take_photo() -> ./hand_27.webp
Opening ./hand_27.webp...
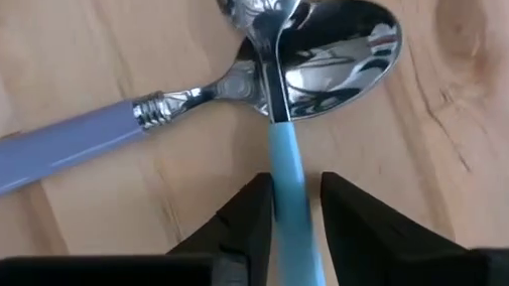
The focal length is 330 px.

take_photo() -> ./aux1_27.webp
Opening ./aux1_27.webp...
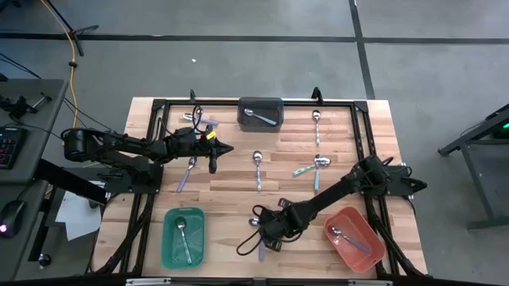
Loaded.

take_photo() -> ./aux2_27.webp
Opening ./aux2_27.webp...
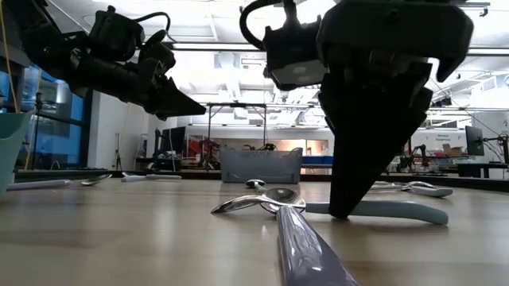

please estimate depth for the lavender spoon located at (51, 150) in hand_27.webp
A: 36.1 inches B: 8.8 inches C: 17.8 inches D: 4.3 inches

D

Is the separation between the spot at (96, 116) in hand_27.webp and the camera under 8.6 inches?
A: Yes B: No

A

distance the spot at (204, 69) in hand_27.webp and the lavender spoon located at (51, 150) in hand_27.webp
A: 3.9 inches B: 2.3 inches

B

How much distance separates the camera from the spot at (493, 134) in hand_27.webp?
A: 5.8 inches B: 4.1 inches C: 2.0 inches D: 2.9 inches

B

